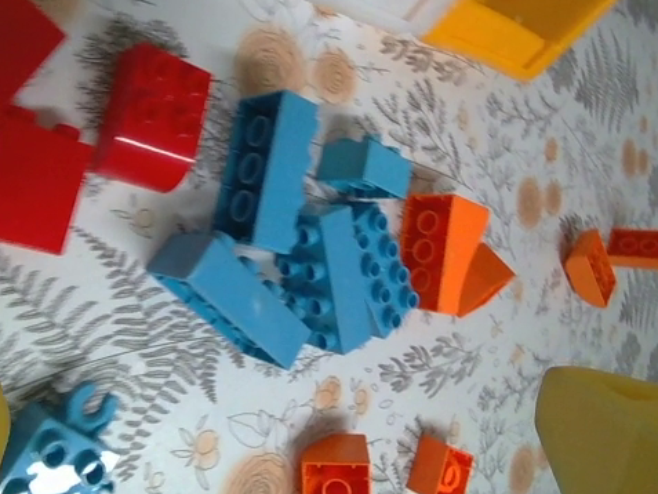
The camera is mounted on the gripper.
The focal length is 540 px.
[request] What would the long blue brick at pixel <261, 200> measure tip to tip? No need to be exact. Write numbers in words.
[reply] six centimetres
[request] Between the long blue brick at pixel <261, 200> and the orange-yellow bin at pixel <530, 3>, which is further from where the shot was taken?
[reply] the orange-yellow bin
